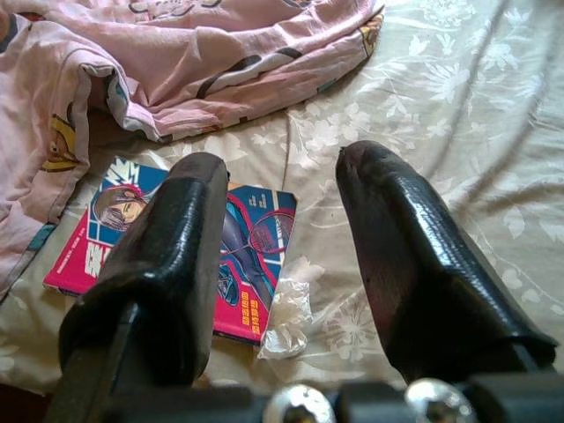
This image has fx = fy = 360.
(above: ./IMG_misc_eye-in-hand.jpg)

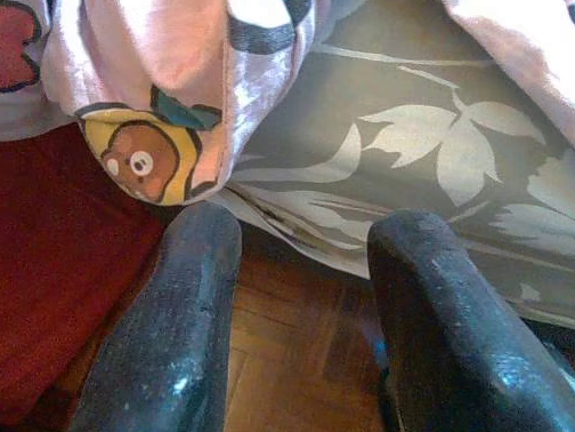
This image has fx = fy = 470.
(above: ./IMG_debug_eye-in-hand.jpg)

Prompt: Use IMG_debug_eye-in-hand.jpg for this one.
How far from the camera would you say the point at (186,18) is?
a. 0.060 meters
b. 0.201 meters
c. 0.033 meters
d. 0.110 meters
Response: b

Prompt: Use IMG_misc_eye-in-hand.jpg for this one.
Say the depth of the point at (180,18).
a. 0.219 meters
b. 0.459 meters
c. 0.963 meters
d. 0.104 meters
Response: b

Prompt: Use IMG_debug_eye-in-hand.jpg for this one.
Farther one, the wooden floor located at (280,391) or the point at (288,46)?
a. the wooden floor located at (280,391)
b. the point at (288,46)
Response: a

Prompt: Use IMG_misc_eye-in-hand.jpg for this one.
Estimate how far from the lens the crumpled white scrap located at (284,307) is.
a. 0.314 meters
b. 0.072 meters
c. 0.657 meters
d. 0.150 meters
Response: a

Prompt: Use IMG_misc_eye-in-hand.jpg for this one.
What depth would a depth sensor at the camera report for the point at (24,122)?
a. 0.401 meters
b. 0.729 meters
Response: a

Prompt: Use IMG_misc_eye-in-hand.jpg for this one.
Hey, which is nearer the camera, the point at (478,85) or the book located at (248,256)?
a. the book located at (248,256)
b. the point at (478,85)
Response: a

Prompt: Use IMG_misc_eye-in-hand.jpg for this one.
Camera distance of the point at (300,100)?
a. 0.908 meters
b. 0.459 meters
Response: b

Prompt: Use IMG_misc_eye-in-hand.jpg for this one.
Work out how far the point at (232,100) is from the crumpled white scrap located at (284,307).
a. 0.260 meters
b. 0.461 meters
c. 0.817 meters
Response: a

